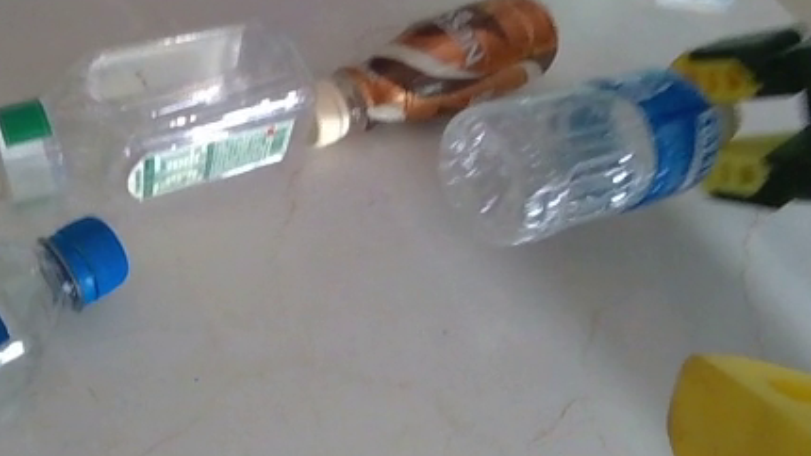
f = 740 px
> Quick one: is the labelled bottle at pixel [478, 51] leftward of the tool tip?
No.
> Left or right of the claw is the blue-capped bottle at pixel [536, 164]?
Right.
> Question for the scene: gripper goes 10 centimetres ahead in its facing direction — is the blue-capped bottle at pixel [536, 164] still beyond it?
Yes.
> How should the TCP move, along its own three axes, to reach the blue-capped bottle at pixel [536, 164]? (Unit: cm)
9.9 centimetres right, then 8.1 centimetres down, then 20.8 centimetres forward.
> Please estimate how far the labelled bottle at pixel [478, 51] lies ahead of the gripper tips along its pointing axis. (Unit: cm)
30.5 centimetres.
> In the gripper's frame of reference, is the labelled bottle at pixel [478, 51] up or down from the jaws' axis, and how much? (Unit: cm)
6.6 centimetres down.
